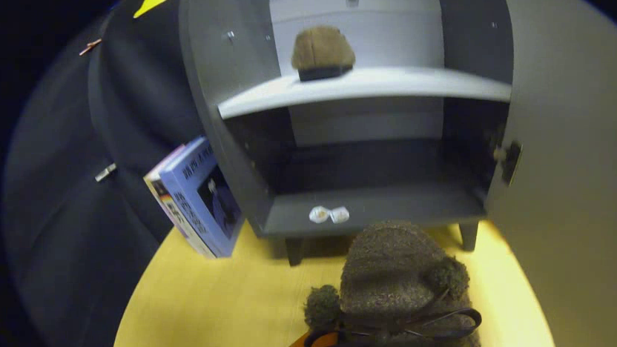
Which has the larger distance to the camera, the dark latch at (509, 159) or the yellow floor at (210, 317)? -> Looks like the yellow floor.
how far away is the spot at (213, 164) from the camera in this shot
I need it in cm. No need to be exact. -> 51 cm.
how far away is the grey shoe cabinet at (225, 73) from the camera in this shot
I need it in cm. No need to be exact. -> Estimated at 29 cm.
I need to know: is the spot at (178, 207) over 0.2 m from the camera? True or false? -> True.
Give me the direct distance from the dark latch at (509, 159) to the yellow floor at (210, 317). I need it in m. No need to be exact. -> They're about 0.54 m apart.
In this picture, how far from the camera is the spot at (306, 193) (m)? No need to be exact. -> Depth: 0.41 m.
